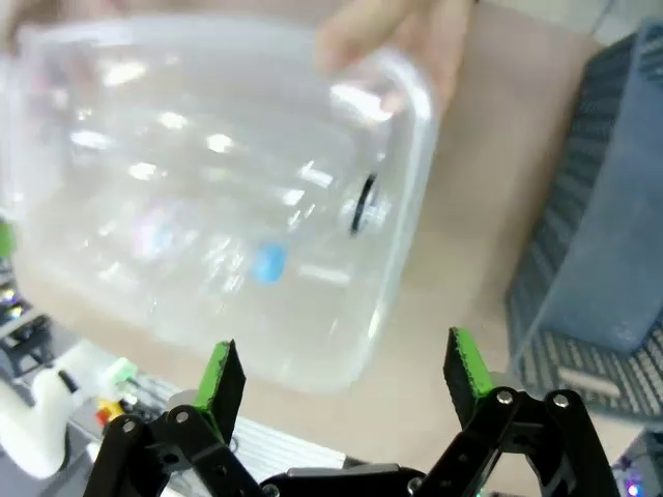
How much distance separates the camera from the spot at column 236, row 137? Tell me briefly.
369 millimetres from the camera.
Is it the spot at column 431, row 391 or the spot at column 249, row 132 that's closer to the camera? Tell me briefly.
Looks like the spot at column 249, row 132.
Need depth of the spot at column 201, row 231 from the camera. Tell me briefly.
The camera is 420 millimetres from the spot at column 201, row 231.
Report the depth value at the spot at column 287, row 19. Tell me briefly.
The camera is 315 millimetres from the spot at column 287, row 19.
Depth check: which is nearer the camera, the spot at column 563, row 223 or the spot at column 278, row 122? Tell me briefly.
I'd say the spot at column 563, row 223.
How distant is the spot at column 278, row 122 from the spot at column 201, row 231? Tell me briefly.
It comes to 158 millimetres.
